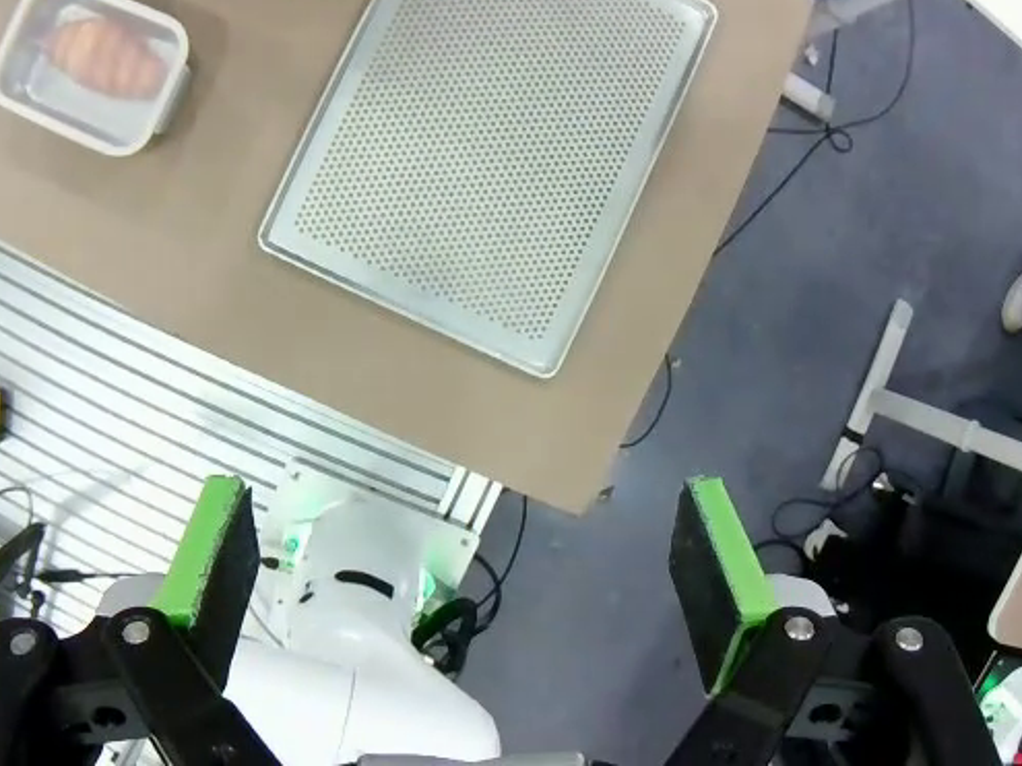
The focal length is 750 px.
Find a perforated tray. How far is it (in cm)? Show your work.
Position in the image: (471, 162)
Opposite edges: (344, 54), (639, 193)
Apparent size = sqrt((639 - 344)^2 + (193 - 54)^2) = 326 px
Actual size: about 30.8 cm
Depth = focal length * actual size / apparent size = 750 * 30.8 / 326 = 70.9 cm
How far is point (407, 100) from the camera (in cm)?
68.0
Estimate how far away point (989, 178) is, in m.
1.68
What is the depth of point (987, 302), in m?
1.70
